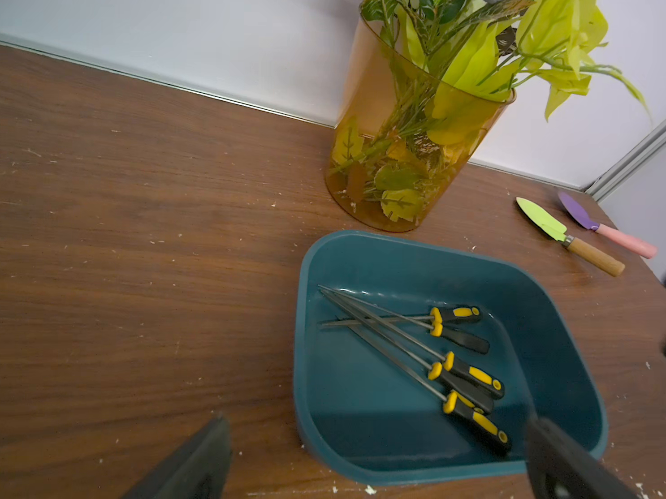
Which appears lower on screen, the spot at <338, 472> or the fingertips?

The spot at <338, 472> is lower in the 2D image.

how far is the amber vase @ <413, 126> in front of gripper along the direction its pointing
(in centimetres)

About 24.3 centimetres.

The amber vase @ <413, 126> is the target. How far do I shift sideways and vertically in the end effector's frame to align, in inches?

It's 1.5 inches right and 2.3 inches up.

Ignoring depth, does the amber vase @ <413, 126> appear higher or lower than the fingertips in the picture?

In the picture, the amber vase @ <413, 126> appears higher than the fingertips.

